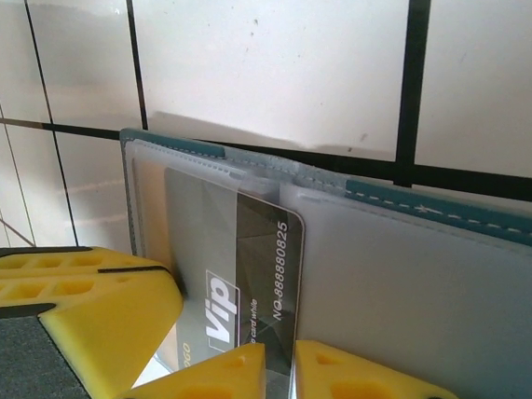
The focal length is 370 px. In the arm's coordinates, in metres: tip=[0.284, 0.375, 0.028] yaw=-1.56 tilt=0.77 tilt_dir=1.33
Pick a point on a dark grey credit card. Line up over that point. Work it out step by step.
Dark grey credit card: at (237, 243)
Where the gripper would land: (285, 357)
Gap right in the picture ≈ -0.015 m
Gap up in the picture ≈ 0.028 m
Picture right, in the arm's axes = (cos(yaw), sin(yaw)) = (cos(-1.56), sin(-1.56)) = (0.011, -1.000)
Picture up, in the arm's axes = (-sin(yaw), cos(yaw)) = (1.000, 0.011)
Move = gap right × picture right + gap up × picture up = -0.015 × (0.011, -1.000) + 0.028 × (1.000, 0.011) = (0.028, 0.015) m
Goal = tip + move = (0.284, 0.375) + (0.028, 0.015) = (0.312, 0.390) m
Length of the move = √(0.028² + 0.015²) = 0.032 m
Lined up before the move (within 0.02 m)? 0.032 ≥ 0.02, so no
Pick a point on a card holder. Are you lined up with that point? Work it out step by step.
Card holder: at (443, 290)
Where the gripper would land: (285, 357)
Gap right in the picture ≈ 0.035 m
Gap up in the picture ≈ 0.030 m
Picture right, in the arm's axes = (cos(yaw), sin(yaw)) = (cos(-1.56), sin(-1.56)) = (0.011, -1.000)
Picture up, in the arm's axes = (-sin(yaw), cos(yaw)) = (1.000, 0.011)
Move = gap right × picture right + gap up × picture up = 0.035 × (0.011, -1.000) + 0.030 × (1.000, 0.011) = (0.030, -0.035) m
Goal = tip + move = (0.284, 0.375) + (0.030, -0.035) = (0.314, 0.340) m
Length of the move = √(0.030² + (-0.035)²) = 0.046 m
Lined up (within 0.02 m)? 0.046 ≥ 0.02, so no
